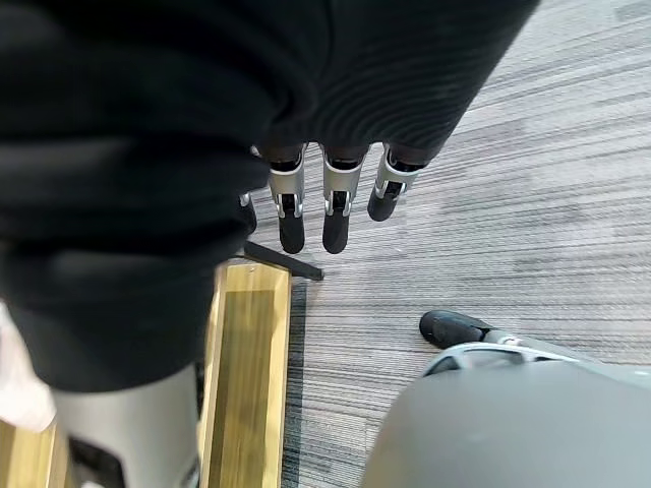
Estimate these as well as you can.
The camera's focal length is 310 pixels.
- how far away is the point at (590, 257) from the camera in this shot
[centimeters] No need to be exact. Answer in a sentence.
- The camera is 44 cm from the point at (590, 257).
- Find the distance between the point at (293, 317) and the camera. [centimeters] No need to be exact. Answer in a sentence.
- The point at (293, 317) sits about 66 cm away.
- depth from camera for the point at (464, 387)
[centimeters] No need to be exact. Answer in a sentence.
- I'd estimate 13 cm.
- how far away is the point at (315, 265) from the camera in this shot
[centimeters] No need to be exact. Tell me briefly.
- 66 cm.
- depth of the point at (352, 230)
[centimeters] No need to be exact. Tell me briefly.
- 63 cm, roughly.
